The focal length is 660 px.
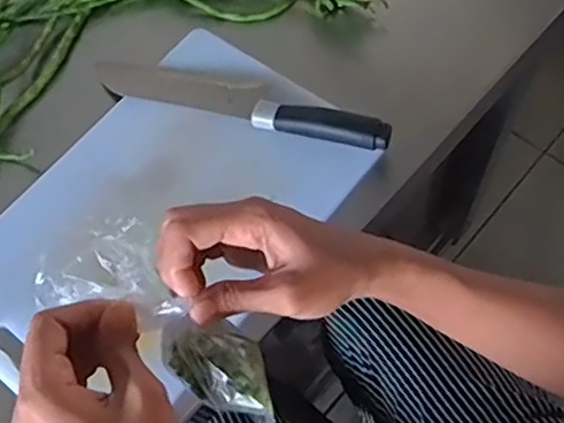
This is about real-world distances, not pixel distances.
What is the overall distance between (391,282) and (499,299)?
68 millimetres

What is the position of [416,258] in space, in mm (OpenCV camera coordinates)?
(75, 26, 370)

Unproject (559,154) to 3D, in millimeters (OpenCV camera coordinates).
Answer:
(623, -127, 1479)

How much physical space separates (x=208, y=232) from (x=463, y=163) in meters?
0.904

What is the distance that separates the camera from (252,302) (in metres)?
0.340

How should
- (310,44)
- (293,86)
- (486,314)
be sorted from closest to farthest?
(486,314) < (293,86) < (310,44)

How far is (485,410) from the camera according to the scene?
574mm

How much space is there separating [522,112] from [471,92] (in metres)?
0.808

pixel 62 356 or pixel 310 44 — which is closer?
pixel 62 356

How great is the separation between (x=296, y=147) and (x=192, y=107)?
10.4 cm

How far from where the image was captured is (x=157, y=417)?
0.998 ft

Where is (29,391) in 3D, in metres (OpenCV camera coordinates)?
(-0.113, 0.080, 0.298)

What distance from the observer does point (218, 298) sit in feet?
1.116

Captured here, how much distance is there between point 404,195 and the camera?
1.151 m

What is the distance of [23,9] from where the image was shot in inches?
26.27

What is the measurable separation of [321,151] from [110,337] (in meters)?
0.299

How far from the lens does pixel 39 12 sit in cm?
67.3

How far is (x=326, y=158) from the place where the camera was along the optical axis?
577 mm

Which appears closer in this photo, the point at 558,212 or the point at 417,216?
the point at 417,216

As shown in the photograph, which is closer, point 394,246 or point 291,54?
point 394,246

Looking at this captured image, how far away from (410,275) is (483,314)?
0.053 metres

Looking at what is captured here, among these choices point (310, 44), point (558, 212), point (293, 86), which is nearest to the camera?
point (293, 86)

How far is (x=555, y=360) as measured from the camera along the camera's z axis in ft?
1.284
